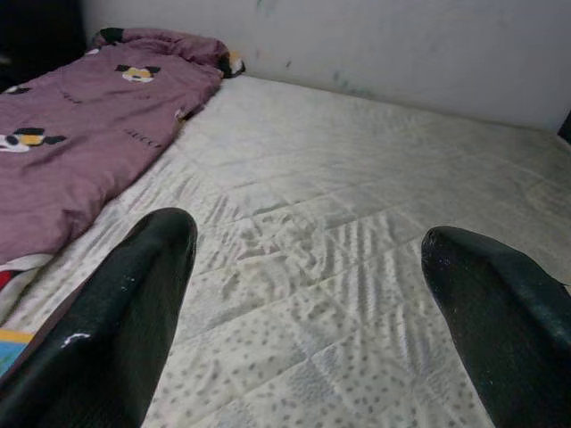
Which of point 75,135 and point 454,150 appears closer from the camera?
point 75,135

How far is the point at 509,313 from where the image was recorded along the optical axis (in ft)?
0.21

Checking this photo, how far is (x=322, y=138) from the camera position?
0.98m

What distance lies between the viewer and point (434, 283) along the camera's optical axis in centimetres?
9.4

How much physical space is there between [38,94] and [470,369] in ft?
3.64

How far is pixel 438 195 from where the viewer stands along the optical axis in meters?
0.83

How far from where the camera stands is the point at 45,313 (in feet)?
1.50

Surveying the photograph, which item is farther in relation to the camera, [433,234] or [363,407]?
[363,407]

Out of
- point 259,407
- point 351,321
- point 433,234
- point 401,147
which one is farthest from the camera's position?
point 401,147

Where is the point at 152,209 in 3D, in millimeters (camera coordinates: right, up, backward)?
(-240, 8, -646)

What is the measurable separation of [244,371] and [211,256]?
0.20m

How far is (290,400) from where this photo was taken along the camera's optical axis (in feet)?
1.34

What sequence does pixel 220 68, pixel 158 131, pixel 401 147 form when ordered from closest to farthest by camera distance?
pixel 158 131
pixel 401 147
pixel 220 68

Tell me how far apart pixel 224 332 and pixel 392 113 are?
39.61 inches

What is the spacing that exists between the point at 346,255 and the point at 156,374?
1.831 ft

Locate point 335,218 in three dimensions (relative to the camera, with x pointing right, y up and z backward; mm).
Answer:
(96, -9, -700)

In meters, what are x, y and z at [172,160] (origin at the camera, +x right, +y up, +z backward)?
(-0.247, 0.114, -0.786)

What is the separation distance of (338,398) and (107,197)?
501 mm

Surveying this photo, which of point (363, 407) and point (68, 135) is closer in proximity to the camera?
point (363, 407)

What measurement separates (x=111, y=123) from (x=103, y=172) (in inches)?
8.29

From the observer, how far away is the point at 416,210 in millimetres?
762

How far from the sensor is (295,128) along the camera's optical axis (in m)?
1.01

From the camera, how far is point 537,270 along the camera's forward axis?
0.224 ft
